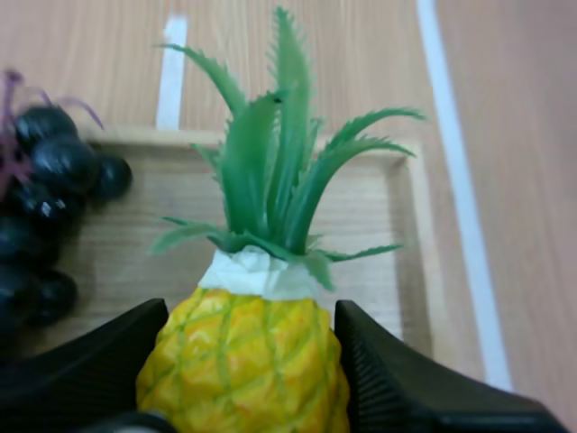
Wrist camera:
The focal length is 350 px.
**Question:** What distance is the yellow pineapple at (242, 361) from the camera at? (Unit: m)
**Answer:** 0.081 meters

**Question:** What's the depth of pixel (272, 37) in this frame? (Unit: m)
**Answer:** 0.215 meters

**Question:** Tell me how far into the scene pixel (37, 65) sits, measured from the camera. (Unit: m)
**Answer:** 0.191 meters

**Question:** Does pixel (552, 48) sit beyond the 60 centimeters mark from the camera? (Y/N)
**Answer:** N

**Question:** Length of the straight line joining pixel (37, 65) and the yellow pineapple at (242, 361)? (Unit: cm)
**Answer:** 20.6 centimeters

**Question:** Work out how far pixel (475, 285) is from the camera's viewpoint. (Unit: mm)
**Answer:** 179 millimeters

